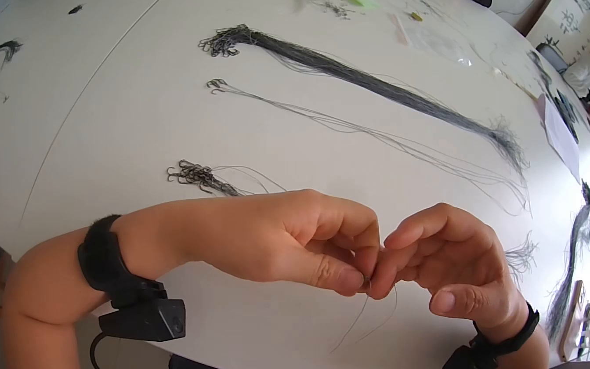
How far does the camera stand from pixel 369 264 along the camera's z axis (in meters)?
0.149

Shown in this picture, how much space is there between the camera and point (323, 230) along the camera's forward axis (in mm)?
150

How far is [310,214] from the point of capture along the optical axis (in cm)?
14.2

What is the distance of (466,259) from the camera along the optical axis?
14.6 cm

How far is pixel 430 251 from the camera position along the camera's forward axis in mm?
154

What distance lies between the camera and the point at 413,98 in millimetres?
336

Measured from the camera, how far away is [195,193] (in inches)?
9.63

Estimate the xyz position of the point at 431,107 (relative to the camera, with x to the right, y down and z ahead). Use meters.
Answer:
(0.196, -0.111, 0.337)

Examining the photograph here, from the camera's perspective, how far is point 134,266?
13.9cm

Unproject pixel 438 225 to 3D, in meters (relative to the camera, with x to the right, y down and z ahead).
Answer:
(0.082, 0.022, 0.137)

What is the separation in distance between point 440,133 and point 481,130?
0.343 feet

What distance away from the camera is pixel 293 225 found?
0.459 ft

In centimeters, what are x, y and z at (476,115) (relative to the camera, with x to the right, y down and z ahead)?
(30.0, -11.6, 35.8)
